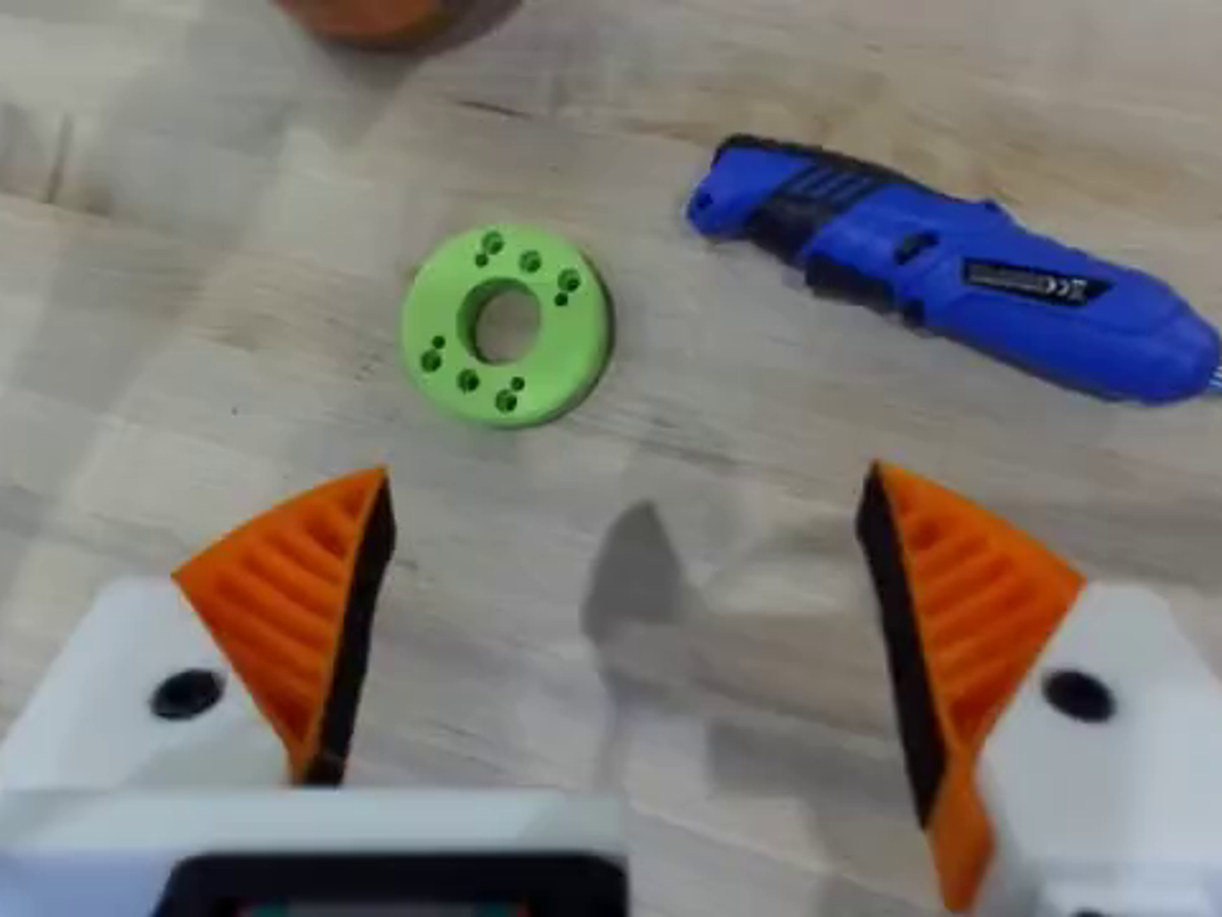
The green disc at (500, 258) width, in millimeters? Close to 90 mm.
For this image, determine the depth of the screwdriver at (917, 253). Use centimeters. Somewhere near 35.2 cm.
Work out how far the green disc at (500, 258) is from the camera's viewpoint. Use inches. Roughly 15.7 in.
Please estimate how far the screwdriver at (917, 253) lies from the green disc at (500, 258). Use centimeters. Just about 17.0 cm.
